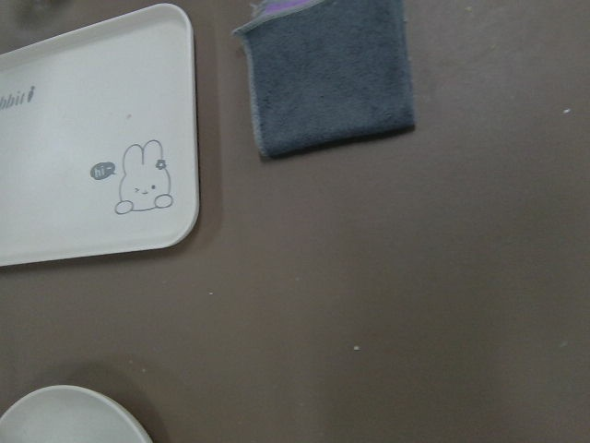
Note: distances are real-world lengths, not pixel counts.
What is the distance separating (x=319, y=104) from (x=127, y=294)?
0.761 ft

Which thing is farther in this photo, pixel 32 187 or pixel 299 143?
pixel 32 187

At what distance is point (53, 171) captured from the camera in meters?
0.42

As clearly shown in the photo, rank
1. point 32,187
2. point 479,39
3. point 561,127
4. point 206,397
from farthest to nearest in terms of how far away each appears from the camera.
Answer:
point 32,187 > point 206,397 > point 479,39 > point 561,127

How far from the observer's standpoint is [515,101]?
0.29 meters

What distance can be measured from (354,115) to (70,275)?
29.6 centimetres

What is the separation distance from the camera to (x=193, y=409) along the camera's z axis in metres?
0.34

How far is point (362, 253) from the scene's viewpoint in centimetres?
31.6

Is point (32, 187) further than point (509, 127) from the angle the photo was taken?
Yes

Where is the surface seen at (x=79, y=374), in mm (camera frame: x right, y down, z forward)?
(-194, 138, 381)

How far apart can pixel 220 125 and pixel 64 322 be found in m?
0.23

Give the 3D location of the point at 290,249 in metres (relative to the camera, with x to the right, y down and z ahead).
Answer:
(-0.004, 0.023, 0.334)

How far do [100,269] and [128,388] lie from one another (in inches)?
4.20

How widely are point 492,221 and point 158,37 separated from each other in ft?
1.09

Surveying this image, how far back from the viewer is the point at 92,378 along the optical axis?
0.38 metres

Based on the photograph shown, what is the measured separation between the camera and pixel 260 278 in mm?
339

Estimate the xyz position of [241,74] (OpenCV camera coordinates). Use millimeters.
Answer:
(-47, -126, 367)

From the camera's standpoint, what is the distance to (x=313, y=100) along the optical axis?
13.12 inches

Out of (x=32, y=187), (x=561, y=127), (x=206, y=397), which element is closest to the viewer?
(x=561, y=127)

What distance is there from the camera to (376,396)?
30.0cm

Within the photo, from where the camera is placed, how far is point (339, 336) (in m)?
0.31

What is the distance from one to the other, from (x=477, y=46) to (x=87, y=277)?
378 millimetres
